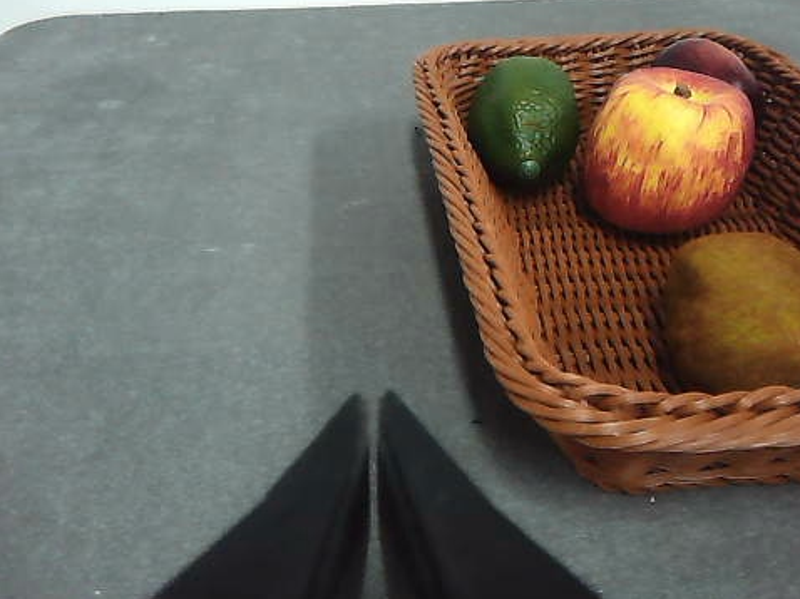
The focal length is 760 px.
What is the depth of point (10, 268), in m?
0.357
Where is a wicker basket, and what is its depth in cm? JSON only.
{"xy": [516, 317], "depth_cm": 22.6}
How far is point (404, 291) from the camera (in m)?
0.337
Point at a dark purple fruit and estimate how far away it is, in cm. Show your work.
Position in the image: (705, 57)
Edges: (669, 47), (759, 82)
Span in the image = √((759 - 669)² + (82 - 47)²) = 97 px
Real span ≈ 4.6 cm
Depth = focal length × real span / span in the image = 760 × 4.6 / 97 = 36.0 cm
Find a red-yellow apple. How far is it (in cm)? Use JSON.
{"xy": [666, 149], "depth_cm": 31.4}
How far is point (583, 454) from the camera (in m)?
0.233
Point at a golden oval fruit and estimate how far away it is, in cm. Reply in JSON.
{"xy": [757, 313], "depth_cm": 24.2}
